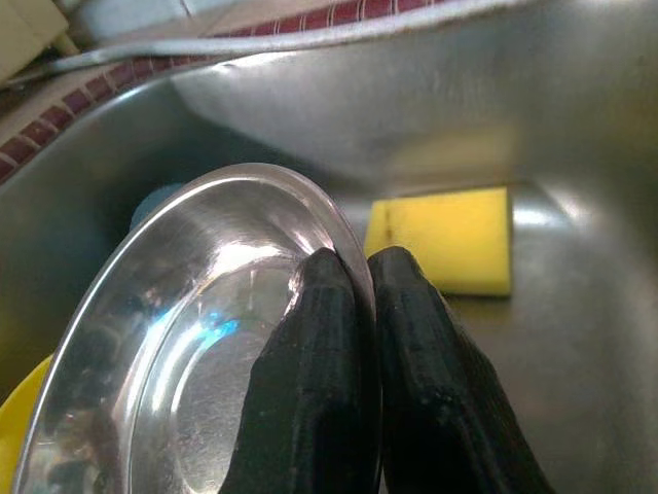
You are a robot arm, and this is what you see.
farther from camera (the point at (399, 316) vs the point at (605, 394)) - the point at (605, 394)
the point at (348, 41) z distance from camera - 228 mm
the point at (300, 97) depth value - 273 mm
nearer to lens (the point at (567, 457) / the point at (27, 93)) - the point at (567, 457)
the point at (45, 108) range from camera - 312 mm
